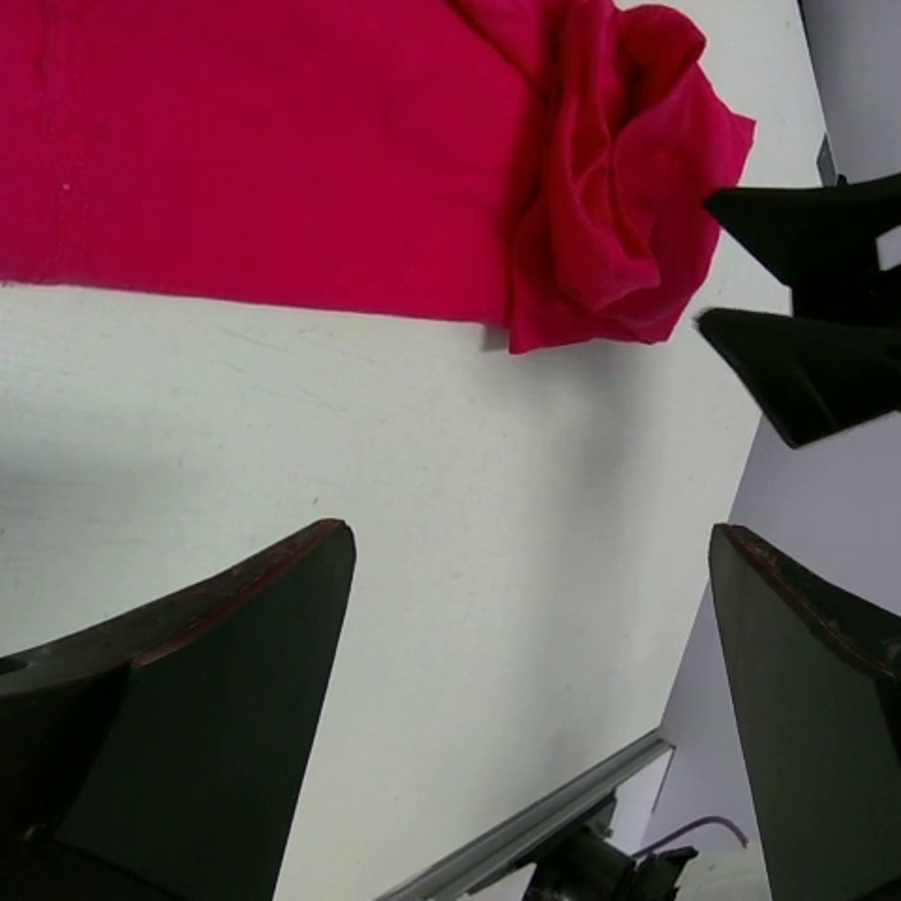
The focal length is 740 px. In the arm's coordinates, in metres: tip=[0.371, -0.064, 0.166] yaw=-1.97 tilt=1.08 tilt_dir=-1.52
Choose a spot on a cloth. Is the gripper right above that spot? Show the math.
Cloth: pixel (470, 160)
Spot straight below the gripper: (107, 391)
Error right in the image ≈ 0.162 m
Error up in the image ≈ 0.049 m
Image right, in the arm's axes = (cos(yaw), sin(yaw)) = (cos(-1.97), sin(-1.97)) = (-0.389, -0.921)
Image up, in the arm's axes = (-sin(yaw), cos(yaw)) = (0.921, -0.389)
Move = error right · image right + error up · image up = 0.162 · (-0.389, -0.921) + 0.049 · (0.921, -0.389) = (-0.018, -0.168) m
Goal = tip + move = (0.371, -0.064) + (-0.018, -0.168) = (0.353, -0.232) m
Distance to move = √((-0.018)² + (-0.168)²) = 0.169 m
Lined up (within 0.02 m)? 0.169 ≥ 0.02, so no
